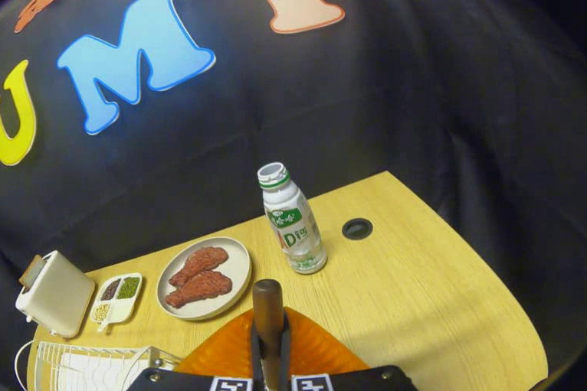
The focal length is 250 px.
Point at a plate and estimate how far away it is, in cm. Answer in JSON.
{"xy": [198, 310], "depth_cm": 38.1}
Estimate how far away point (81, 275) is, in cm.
50.2
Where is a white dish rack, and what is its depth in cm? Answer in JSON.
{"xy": [106, 371], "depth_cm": 28.6}
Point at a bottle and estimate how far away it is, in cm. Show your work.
Pixel: (286, 204)
Edges: (272, 226), (310, 209)
Span in the image = √((310 − 272)² + (226 − 209)²) = 42 px
True span ≈ 5.5 cm
Distance = focal length × true span ÷ span in the image = 250 × 5.5 ÷ 42 = 32.7 cm
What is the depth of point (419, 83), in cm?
43.9
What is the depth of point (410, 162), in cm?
54.8
